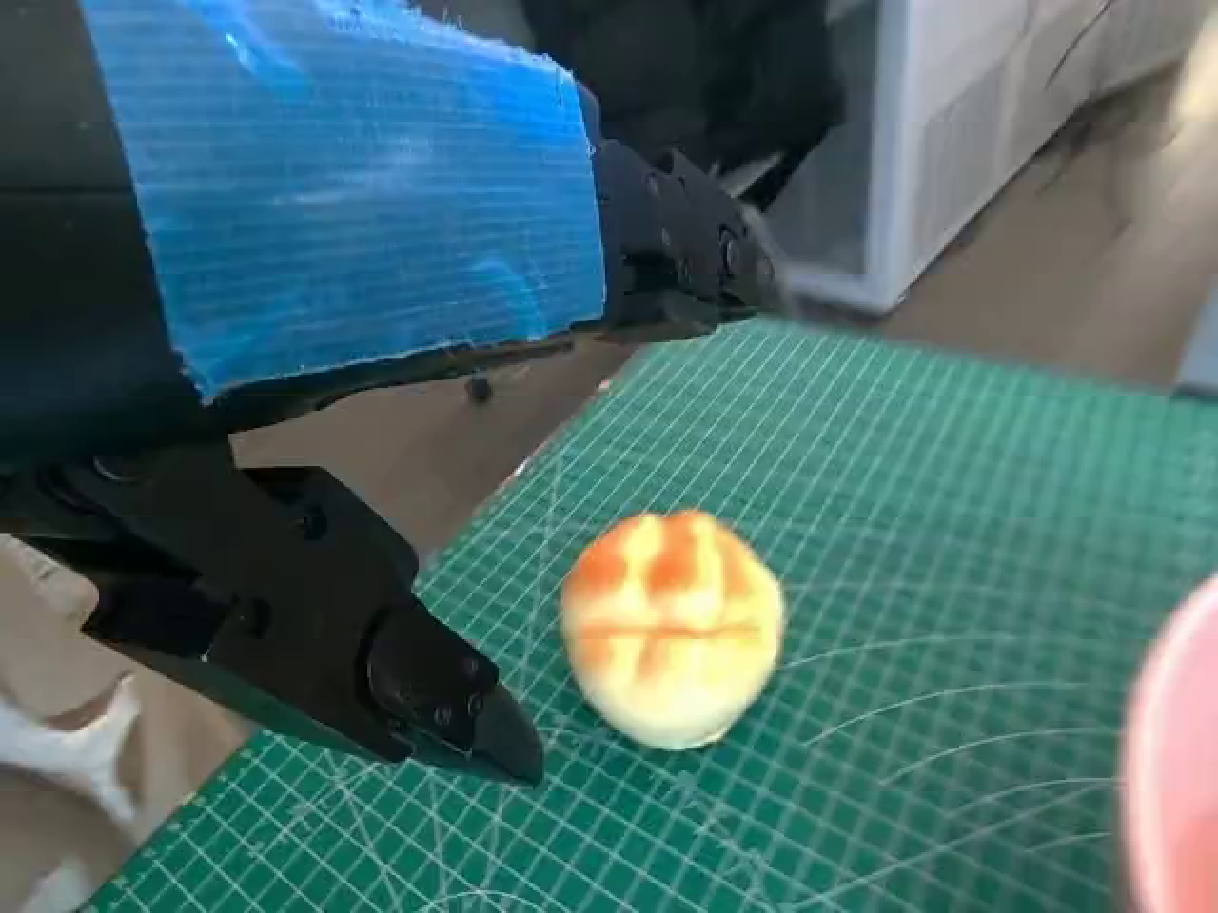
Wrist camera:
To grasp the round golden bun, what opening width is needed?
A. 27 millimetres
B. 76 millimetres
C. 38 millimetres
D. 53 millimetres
B
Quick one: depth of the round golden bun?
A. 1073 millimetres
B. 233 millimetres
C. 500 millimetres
B
